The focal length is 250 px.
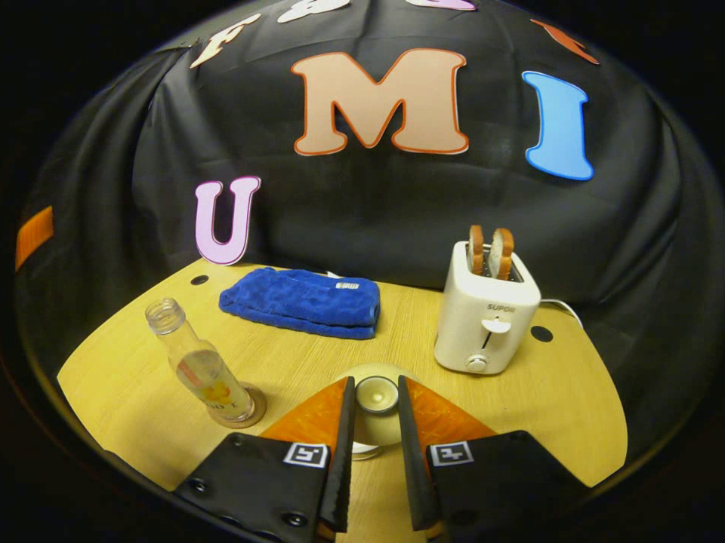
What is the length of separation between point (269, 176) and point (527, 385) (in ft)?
2.35

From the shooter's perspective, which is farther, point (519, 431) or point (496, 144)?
point (496, 144)

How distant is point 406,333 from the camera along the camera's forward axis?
42.5cm

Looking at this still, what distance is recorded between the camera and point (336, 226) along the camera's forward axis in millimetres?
573

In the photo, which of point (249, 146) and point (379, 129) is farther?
point (249, 146)

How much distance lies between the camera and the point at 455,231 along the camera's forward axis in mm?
485

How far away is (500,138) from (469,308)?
15.27 inches

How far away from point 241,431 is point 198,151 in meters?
0.76

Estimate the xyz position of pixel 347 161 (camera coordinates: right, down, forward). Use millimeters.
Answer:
(-35, -273, 479)

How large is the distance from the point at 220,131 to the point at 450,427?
76.1 cm

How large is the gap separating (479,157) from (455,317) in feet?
1.18

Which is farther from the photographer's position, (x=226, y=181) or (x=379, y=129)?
(x=226, y=181)

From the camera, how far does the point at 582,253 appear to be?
1.200 ft

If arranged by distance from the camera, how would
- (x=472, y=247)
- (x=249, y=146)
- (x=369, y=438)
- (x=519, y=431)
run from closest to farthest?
(x=519, y=431), (x=369, y=438), (x=472, y=247), (x=249, y=146)

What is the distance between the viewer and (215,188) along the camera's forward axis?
0.54 m

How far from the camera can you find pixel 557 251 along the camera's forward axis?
1.295 feet

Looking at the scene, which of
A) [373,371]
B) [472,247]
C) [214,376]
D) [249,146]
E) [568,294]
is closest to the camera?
[373,371]

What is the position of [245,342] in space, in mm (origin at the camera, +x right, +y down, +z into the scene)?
(-213, 143, 384)

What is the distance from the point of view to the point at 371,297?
18.32 inches

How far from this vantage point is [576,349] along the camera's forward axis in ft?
1.05

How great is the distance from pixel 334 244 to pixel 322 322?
0.830 ft

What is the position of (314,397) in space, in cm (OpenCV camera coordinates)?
(-2.7, 7.7, 11.3)

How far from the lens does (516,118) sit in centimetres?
31.3
